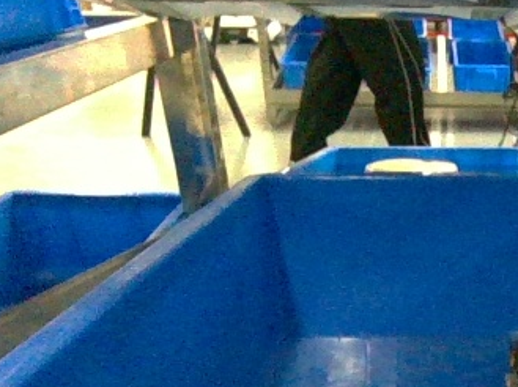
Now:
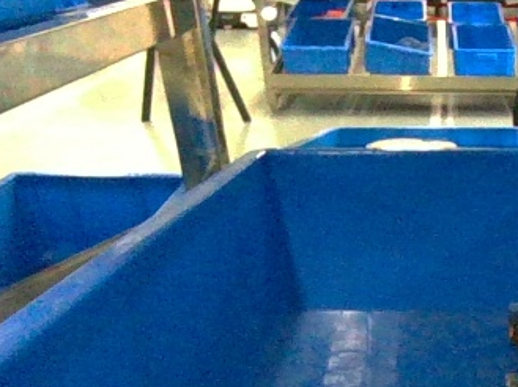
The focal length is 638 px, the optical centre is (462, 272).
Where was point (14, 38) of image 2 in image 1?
[11, 61]
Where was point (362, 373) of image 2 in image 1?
out of view
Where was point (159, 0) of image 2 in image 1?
[158, 21]
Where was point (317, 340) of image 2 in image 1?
[313, 370]
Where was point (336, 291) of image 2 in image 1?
[333, 318]
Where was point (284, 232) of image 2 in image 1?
[281, 257]
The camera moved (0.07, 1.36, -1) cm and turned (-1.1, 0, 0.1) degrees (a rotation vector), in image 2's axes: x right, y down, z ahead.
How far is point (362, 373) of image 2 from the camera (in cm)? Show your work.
Match in image 1: out of view, so can't triangulate
Depth ≈ 55.5 cm
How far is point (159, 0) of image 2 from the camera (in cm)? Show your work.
Match in image 1: (158, 21)
Lens distortion: small
With the camera's turn undone = (158, 21) rotated by (1.1, 0, -0.1) degrees = (155, 7)
Parallax in y = 7 - 0 = 7 px, too small to triangulate
Depth ≈ 87.9 cm
